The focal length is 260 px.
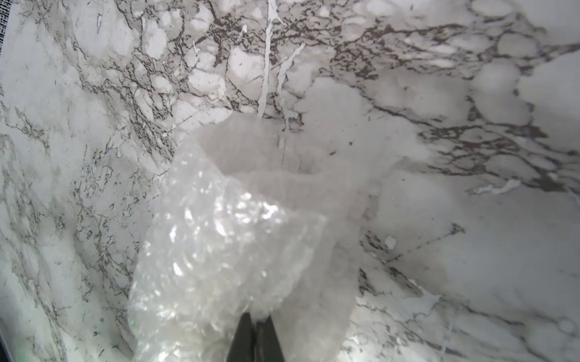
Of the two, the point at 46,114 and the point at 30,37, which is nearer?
the point at 46,114

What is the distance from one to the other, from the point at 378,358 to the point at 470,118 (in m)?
0.107

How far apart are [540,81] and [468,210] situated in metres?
0.051

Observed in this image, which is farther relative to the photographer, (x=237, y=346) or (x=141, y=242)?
(x=141, y=242)

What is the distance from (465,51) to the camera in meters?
0.119

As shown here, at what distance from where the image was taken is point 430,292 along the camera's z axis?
0.119m

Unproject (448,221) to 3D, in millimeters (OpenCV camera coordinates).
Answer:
(66, 16, 118)

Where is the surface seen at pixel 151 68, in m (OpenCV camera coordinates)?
(-0.108, -0.082, 0.187)

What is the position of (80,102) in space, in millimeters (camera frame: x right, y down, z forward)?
(-201, -71, 221)

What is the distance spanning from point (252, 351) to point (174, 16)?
20.7 centimetres

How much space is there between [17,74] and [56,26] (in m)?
0.100

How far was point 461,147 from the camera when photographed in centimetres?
11.8

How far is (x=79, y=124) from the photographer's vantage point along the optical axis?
0.221m

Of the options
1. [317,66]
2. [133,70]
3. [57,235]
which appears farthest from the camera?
[57,235]

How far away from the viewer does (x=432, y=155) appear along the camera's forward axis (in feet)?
0.398

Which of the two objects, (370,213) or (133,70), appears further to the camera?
(133,70)

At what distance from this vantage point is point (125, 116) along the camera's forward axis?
197 millimetres

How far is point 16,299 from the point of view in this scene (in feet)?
0.839

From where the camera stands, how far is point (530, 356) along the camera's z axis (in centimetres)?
10.7

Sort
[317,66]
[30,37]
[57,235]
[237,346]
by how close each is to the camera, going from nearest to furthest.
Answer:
[237,346]
[317,66]
[57,235]
[30,37]

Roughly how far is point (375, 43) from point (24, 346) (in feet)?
1.400

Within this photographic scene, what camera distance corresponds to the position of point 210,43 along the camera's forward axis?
0.168 meters
